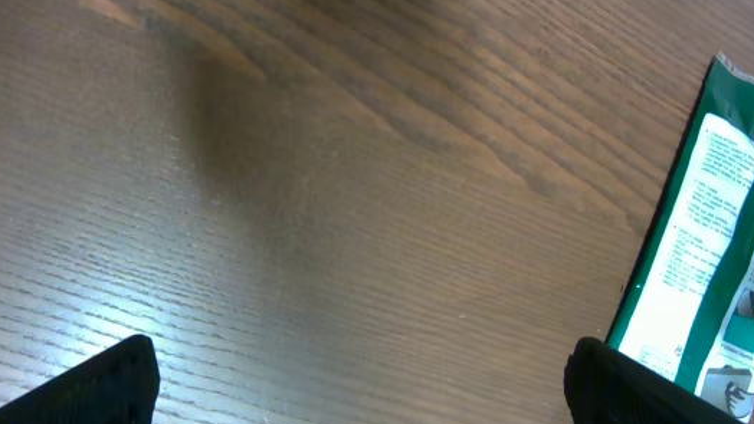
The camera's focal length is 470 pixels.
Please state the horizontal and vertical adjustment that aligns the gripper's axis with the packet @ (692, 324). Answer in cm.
22.6 centimetres right and 14.3 centimetres down.
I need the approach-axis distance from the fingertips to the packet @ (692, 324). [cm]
Approximately 17.4 centimetres.
